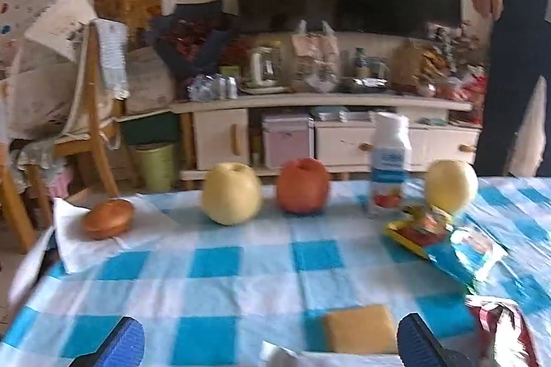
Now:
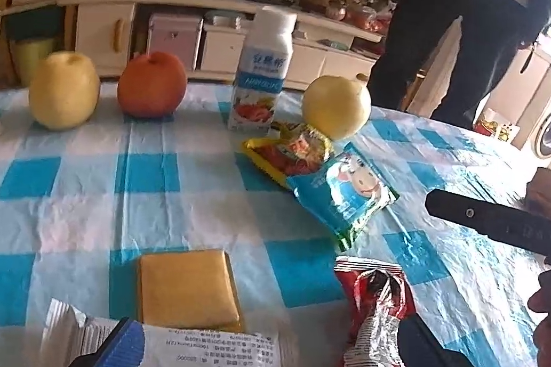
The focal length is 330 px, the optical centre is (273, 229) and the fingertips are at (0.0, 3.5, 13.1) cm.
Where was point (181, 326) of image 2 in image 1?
[366, 353]
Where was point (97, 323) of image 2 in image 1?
[306, 354]
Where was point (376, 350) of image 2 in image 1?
[502, 362]
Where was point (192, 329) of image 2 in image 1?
[374, 354]
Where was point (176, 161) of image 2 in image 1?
[336, 245]
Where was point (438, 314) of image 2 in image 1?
[548, 335]
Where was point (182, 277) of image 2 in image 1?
[361, 324]
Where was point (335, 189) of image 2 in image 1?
[459, 252]
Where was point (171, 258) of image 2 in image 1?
[351, 312]
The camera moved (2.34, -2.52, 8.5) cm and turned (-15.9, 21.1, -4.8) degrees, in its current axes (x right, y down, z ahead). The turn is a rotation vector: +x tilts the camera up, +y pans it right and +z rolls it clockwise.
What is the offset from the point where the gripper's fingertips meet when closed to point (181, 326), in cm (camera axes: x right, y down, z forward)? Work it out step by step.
In image 1: (366, 353)
Lens distortion: too large to triangulate
Depth by eye ≈ 17.2 cm
Right of the camera ≈ -5.1 cm
Down from the camera ≈ 5.4 cm
Offset = (right, down, depth) - fingertips = (-5.1, 5.4, 17.2) - (0.0, 3.5, 13.1) = (-5.1, 1.9, 4.1) cm
Is that point where the fingertips would close? no
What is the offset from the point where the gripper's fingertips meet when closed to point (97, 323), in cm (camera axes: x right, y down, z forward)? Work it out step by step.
In image 1: (306, 354)
Lens distortion: too large to triangulate
Depth by eye ≈ 15.5 cm
Right of the camera ≈ -9.5 cm
Down from the camera ≈ 5.1 cm
Offset = (right, down, depth) - fingertips = (-9.5, 5.1, 15.5) - (0.0, 3.5, 13.1) = (-9.5, 1.6, 2.4) cm
Is that point where the fingertips would close? no
